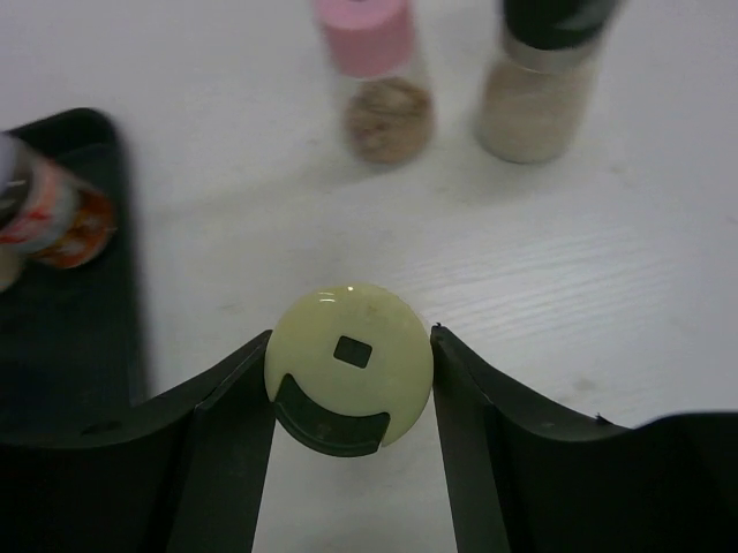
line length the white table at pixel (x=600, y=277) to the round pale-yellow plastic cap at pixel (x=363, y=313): 18.6 centimeters
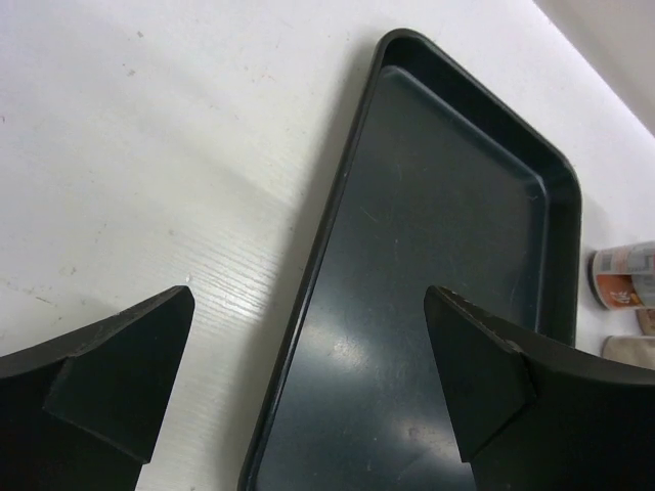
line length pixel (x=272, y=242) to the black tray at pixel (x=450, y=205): 15.5 centimeters
